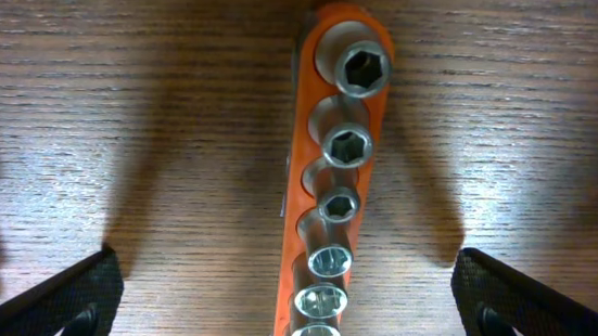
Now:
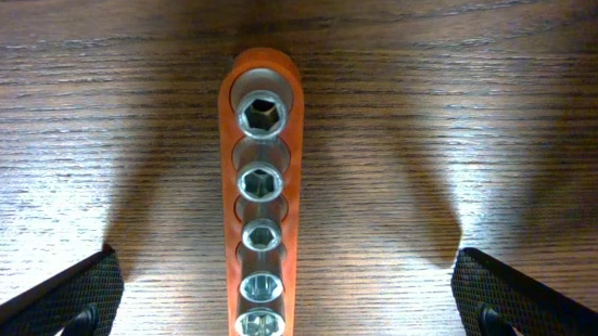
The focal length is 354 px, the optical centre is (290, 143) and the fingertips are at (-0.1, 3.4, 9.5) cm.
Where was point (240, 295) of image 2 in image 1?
[303, 270]
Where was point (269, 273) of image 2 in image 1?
[340, 246]
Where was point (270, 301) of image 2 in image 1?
[337, 276]
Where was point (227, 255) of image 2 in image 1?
[285, 231]
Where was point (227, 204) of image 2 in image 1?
[294, 175]
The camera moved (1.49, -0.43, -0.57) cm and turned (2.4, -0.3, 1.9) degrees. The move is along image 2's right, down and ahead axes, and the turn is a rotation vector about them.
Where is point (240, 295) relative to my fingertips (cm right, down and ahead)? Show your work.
In image 1: (303, 270)
Lens distortion: small
Corrected for the turn = (303, 270) rotated by (-2.4, 0.3, -1.9) degrees = (310, 286)
Parallax in x = 310 - 240 = 70 px
Pixels from centre = 310 - 290 = 20 px
Depth = (focal length · move right - pixels from centre · move ahead) / parallax = (354 · 1.49 - 20 · (-0.57)) / 70 = (527.46 - (-11.4)) / 70 = 538.86 / 70 = 7.7 cm
Right of the camera = (x - centre x) · depth / focal length = (240 - 290) · 7.7 / 354 = -1.1 cm
Down from the camera = (y - centre y) · depth / focal length = (295 - 143) · 7.7 / 354 = 3.3 cm
From the fingertips = (right, down, depth) - fingertips = (-1.1, 3.3, 7.7) - (-0.1, 3.4, 9.5) = (-1.0, -0.1, -1.8) cm
If I closed now, would that point be between the fingertips? yes
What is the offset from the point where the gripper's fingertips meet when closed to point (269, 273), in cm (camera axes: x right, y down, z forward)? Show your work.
In image 1: (340, 246)
Lens distortion: small
Corrected for the turn = (340, 246) rotated by (-2.4, 0.3, -1.9) degrees = (346, 261)
Parallax in x = 346 - 269 = 77 px
Pixels from centre = 346 - 290 = 56 px
Depth = (focal length · move right - pixels from centre · move ahead) / parallax = (354 · 1.49 - 56 · (-0.57)) / 77 = (527.46 - (-31.92)) / 77 = 559.38 / 77 = 7.3 cm
Right of the camera = (x - centre x) · depth / focal length = (269 - 290) · 7.3 / 354 = -0.4 cm
Down from the camera = (y - centre y) · depth / focal length = (273 - 143) · 7.3 / 354 = 2.7 cm
From the fingertips = (right, down, depth) - fingertips = (-0.4, 2.7, 7.3) - (-0.1, 3.4, 9.5) = (-0.3, -0.7, -2.2) cm
If I closed now, would that point be between the fingertips? maybe
